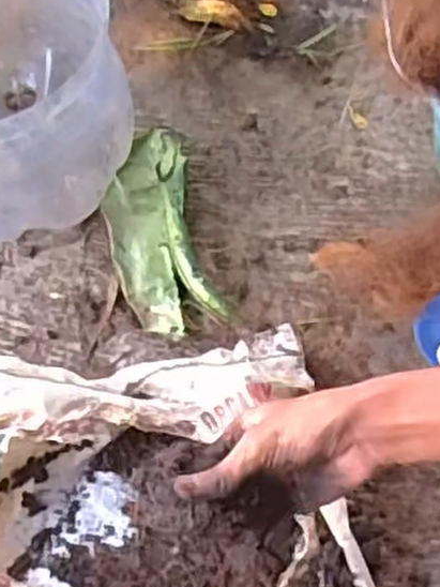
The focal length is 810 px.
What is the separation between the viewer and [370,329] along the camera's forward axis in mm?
801

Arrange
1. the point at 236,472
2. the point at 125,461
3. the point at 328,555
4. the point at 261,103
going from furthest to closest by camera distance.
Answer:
the point at 261,103
the point at 125,461
the point at 328,555
the point at 236,472

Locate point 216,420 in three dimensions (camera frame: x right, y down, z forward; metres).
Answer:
(-0.003, 0.114, 0.730)

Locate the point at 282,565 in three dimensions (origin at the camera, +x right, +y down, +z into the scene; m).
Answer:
(0.053, 0.233, 0.702)

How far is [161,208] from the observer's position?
2.799 feet

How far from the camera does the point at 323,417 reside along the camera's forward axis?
495 millimetres

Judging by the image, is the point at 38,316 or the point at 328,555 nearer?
the point at 328,555

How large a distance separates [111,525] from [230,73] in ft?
1.682

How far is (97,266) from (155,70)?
0.256 metres

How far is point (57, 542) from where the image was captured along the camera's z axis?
29.00 inches

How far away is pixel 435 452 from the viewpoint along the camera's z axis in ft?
1.600

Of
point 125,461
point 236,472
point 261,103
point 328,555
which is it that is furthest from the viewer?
point 261,103

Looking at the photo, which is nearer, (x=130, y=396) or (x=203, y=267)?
(x=130, y=396)

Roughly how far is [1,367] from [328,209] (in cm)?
37.3

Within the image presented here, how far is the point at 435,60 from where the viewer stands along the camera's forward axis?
2.236ft

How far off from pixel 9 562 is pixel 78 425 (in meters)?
0.140

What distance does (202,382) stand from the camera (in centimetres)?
73.3

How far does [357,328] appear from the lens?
31.57 inches

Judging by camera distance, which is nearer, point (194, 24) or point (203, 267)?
point (203, 267)

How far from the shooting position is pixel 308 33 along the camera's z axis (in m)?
0.959

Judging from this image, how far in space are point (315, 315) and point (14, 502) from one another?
33.7 centimetres

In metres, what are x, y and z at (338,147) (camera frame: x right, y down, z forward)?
(0.129, -0.160, 0.889)

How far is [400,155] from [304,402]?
45.8 centimetres
